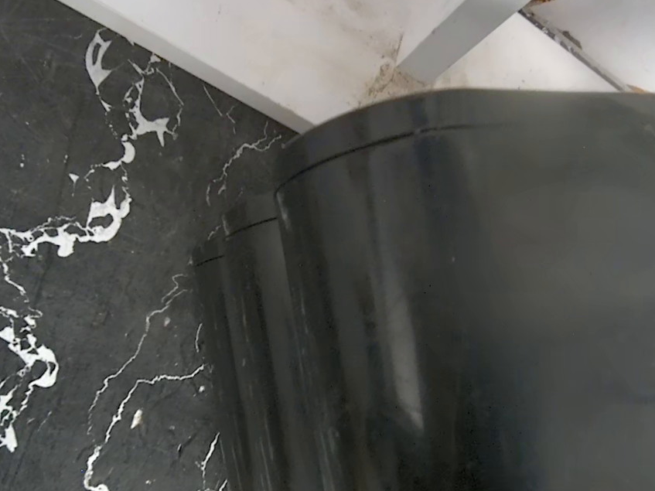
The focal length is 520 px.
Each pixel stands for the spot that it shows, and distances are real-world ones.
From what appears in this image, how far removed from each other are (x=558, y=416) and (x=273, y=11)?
0.848 ft

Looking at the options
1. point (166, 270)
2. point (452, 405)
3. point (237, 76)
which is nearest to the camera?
point (452, 405)

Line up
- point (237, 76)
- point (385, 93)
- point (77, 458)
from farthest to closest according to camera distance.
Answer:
point (385, 93), point (237, 76), point (77, 458)

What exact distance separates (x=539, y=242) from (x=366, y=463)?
61 mm

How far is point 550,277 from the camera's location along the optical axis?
11.7cm

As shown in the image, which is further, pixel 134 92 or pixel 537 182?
pixel 134 92

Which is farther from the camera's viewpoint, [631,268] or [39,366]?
[39,366]

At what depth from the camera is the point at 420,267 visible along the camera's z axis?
0.368ft

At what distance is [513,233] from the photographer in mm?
116

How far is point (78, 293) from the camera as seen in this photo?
0.801 feet

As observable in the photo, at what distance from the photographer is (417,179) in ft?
0.376

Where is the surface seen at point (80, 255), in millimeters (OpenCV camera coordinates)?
(-118, 5, 248)

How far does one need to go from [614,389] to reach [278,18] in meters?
0.254

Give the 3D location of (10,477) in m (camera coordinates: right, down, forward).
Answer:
(-0.139, 0.095, 0.218)

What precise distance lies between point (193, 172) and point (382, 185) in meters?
0.184

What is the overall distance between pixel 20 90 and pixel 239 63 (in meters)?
0.106

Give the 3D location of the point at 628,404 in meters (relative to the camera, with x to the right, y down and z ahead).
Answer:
(0.070, 0.035, 0.118)

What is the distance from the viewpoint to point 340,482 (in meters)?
0.117

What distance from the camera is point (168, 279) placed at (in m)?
0.263

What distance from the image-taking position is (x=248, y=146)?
295mm

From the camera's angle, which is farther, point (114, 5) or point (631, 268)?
point (114, 5)

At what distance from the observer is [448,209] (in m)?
0.113

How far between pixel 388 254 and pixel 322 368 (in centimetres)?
3.1
